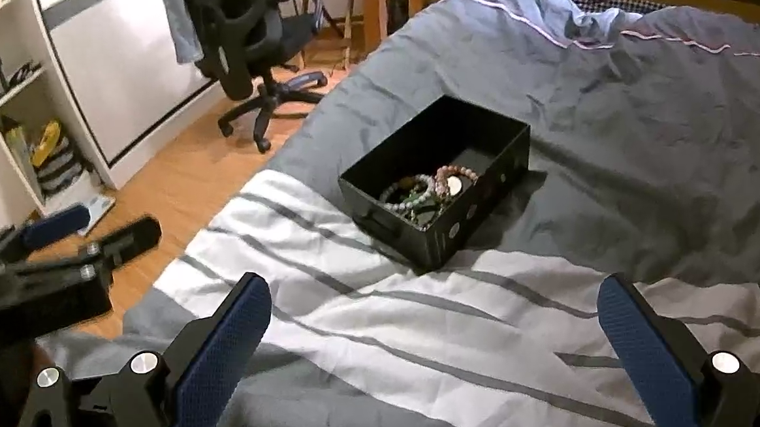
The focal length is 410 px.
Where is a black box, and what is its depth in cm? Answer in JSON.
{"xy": [452, 130], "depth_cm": 50.0}
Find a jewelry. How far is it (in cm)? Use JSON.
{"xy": [420, 189], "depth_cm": 45.5}
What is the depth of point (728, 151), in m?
0.416
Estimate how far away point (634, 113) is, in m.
0.493
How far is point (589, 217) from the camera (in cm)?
37.9
